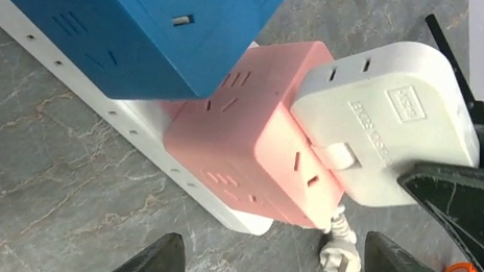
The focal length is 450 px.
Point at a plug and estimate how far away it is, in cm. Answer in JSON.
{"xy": [383, 118], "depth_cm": 15.4}
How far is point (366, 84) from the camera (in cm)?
14.6
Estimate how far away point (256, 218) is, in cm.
24.8
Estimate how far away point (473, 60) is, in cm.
58.1
